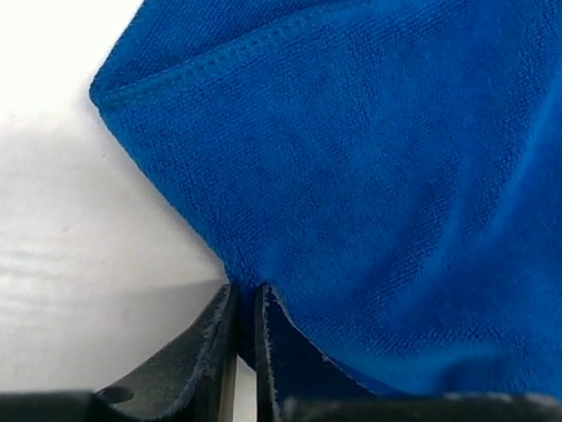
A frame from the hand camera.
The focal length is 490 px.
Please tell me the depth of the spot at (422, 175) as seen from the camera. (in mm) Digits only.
153
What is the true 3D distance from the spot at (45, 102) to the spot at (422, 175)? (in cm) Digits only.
11.2
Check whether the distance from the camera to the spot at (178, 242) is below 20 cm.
Yes
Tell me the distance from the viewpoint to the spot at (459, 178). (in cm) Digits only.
15.4
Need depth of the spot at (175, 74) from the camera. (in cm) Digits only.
13.4
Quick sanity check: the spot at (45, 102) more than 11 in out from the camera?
No
